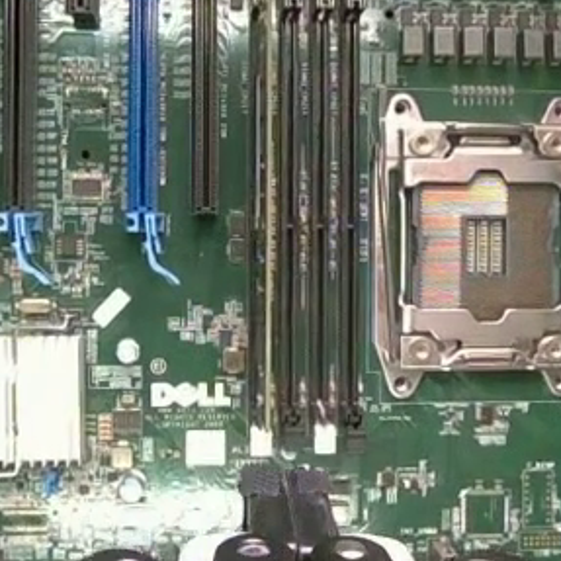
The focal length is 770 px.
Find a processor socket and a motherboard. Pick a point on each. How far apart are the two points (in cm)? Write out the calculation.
Processor socket: pixel (481, 245), depth ~ 26.4 cm
Motherboard: pixel (274, 196), depth ~ 26.1 cm
Difference in the image plane ~ 7.3 cm
Depth difference = 26.4 - 26.1 = 0.3 cm
Total distance = sqrt(difference in the image plane**2 + depth difference**2) = sqrt(7.3**2 + 0.3**2) = 7.3 cm
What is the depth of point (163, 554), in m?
0.258
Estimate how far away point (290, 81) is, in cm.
26.2
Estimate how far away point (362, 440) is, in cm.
24.6
